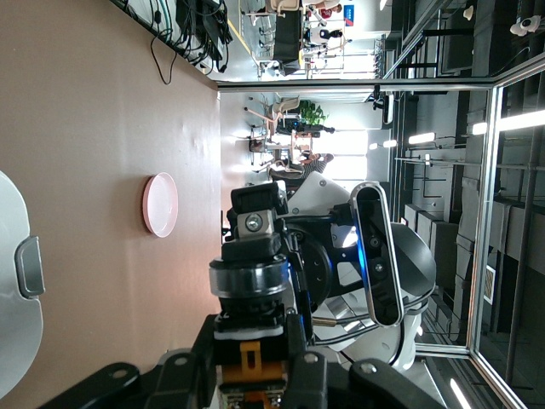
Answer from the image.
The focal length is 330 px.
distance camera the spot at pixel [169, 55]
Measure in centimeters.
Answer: Maybe 103.9 cm.
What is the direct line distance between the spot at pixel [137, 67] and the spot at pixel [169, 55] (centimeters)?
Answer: About 22.1 cm apart.
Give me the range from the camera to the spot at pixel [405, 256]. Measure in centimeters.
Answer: I'd estimate 34.8 cm.
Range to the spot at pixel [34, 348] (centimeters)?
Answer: Depth: 37.1 cm.
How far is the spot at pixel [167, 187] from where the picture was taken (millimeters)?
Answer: Depth: 1030 mm.
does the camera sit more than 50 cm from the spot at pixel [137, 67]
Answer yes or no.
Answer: Yes
